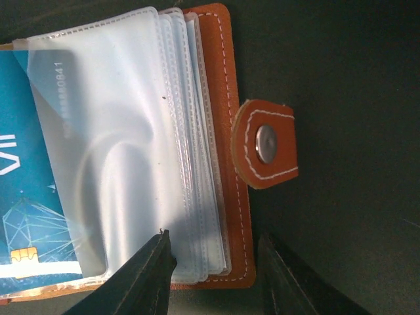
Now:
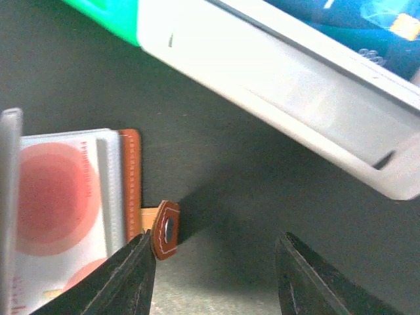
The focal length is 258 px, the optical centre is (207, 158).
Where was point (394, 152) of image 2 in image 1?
out of view
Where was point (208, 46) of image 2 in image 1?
out of view
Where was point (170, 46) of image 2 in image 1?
out of view
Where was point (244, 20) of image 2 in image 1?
out of view
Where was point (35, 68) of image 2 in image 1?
out of view
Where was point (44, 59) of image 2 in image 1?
out of view
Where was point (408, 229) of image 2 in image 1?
out of view
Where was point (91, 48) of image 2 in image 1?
out of view
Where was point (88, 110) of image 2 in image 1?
out of view
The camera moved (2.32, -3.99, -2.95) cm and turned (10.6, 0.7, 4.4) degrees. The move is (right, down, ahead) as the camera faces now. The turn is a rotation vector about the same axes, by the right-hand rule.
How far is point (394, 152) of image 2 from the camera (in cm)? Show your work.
Same point in image 1: out of view, so can't triangulate
Estimated depth ≈ 8.1 cm
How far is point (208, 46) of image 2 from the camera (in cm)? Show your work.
Same point in image 1: out of view, so can't triangulate
Estimated depth ≈ 9.4 cm
